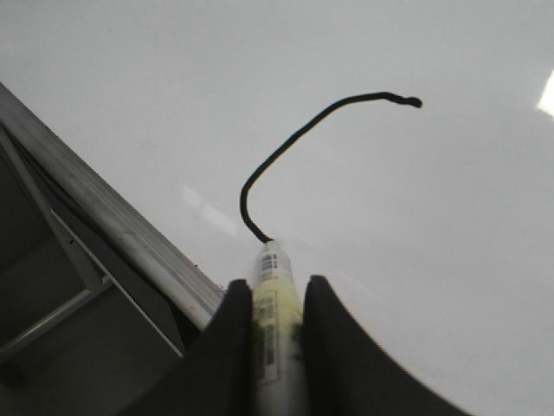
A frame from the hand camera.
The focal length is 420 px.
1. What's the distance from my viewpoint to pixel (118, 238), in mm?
It's 228 mm away.
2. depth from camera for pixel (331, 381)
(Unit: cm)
Roughly 7.2 cm from the viewpoint.
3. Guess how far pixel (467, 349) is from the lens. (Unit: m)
About 0.159 m from the camera.
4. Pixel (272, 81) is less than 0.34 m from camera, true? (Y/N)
Y.
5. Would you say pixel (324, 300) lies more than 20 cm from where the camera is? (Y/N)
N.
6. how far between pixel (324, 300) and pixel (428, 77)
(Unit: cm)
About 12.1 cm.
